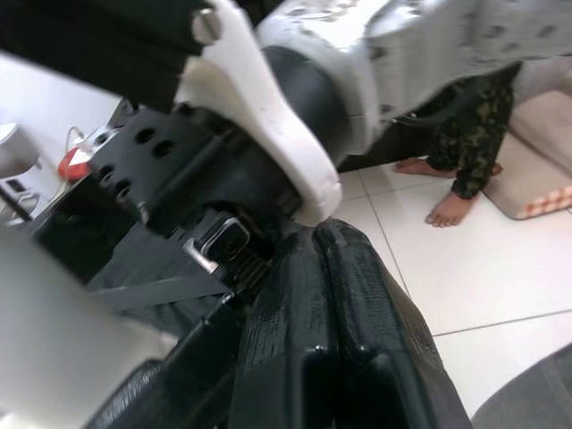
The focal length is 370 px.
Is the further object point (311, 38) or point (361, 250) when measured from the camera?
point (311, 38)

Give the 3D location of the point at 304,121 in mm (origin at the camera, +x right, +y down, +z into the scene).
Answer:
(4, -27, 111)

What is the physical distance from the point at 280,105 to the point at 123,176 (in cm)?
4.5

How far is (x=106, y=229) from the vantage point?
12.6cm

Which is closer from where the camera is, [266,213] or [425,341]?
[425,341]

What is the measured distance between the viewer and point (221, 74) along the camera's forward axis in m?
0.086

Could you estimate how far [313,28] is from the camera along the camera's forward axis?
0.120 metres

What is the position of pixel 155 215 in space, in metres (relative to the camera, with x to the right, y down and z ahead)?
(-0.032, 0.001, 0.087)

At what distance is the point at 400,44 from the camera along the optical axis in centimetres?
12.4

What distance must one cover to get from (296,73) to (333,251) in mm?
65

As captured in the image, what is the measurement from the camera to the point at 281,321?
0.198 ft

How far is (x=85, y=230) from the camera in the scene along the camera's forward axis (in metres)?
0.122

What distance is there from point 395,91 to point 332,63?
0.034m

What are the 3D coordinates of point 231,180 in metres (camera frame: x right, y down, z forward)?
(-0.015, -0.008, 0.093)

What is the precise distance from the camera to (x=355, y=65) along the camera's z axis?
0.119 metres

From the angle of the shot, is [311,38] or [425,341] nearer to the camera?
[425,341]

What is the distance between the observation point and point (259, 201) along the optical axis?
95 mm

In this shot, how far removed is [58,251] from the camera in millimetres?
119

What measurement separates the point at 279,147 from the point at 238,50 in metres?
0.025

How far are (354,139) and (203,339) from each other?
85mm
